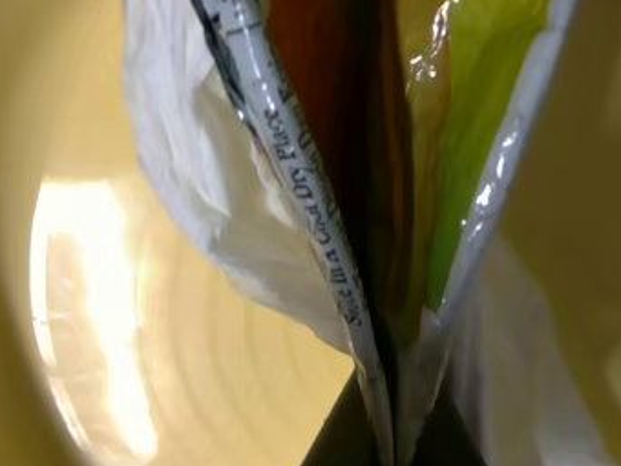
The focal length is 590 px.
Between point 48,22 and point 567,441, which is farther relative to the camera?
point 567,441

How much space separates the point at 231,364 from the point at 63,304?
3.4cm

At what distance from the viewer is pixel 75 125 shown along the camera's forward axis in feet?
0.36

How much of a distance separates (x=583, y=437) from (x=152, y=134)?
10.5cm

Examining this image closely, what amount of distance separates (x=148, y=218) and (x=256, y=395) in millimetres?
42

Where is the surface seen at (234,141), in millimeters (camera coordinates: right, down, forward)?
(-13, -16, 104)

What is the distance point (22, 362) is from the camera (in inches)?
4.89

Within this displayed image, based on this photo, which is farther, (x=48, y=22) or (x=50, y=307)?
(x=50, y=307)

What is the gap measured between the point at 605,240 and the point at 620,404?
36mm

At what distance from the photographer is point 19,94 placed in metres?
0.10

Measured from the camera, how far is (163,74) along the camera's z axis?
10.4 centimetres

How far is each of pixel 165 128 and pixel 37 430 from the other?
6.6 centimetres

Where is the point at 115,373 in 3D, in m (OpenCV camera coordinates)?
(-0.038, 0.028, 0.127)

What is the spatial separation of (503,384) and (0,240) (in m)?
0.10

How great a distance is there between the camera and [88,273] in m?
0.12

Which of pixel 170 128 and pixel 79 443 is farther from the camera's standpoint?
pixel 79 443

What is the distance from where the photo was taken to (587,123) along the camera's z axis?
0.10 m

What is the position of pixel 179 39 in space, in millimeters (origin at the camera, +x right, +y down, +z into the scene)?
(-22, -33, 101)

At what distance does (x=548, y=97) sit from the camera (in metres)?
0.10

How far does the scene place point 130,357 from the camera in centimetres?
12.5

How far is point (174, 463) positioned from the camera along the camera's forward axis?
0.13 meters
